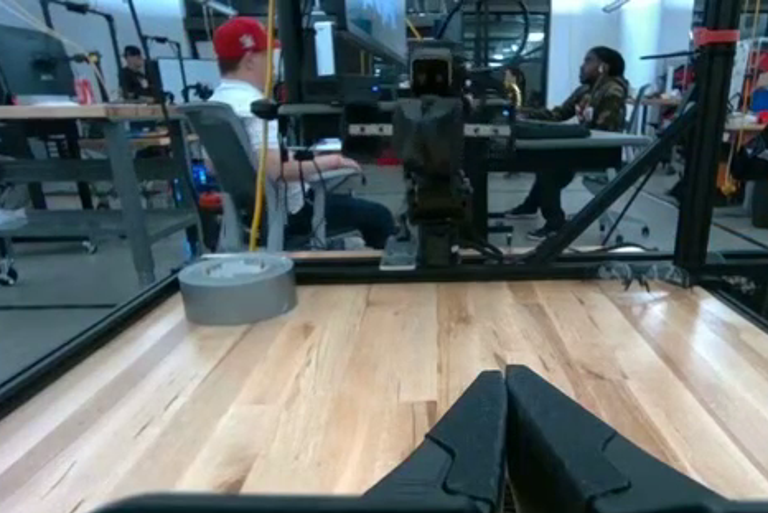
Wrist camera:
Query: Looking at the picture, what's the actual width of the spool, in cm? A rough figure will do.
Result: 13
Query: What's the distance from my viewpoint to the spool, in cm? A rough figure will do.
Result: 63
